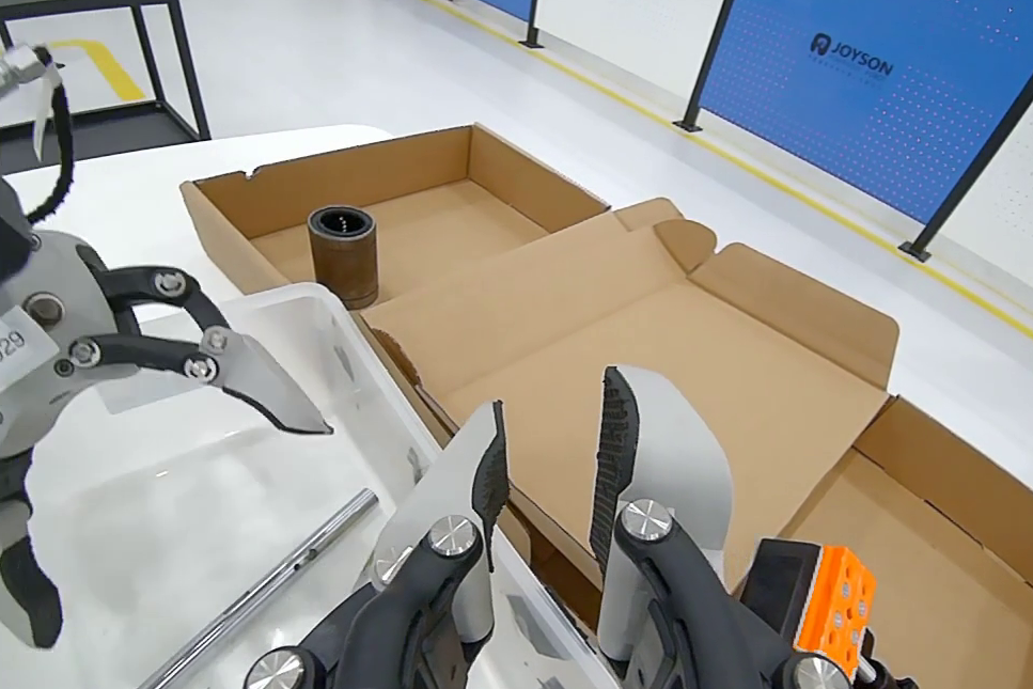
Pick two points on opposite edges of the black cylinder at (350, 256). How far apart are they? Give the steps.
Actual span ≈ 4.9 cm
Edge pixels: (313, 260), (378, 254)
Span in the image = √((378 - 313)² + (260 - 254)²) = 65 px
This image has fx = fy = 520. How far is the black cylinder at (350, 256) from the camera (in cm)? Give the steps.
Depth = focal length × actual span / span in the image = 520 × 4.9 / 65 = 39.2 cm
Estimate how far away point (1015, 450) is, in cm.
150.7
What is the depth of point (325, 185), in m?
0.496
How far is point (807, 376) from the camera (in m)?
0.408
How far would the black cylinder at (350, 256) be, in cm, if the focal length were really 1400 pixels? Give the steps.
Depth = focal length × actual span / span in the image = 1400 × 4.9 / 65 = 105.5 cm
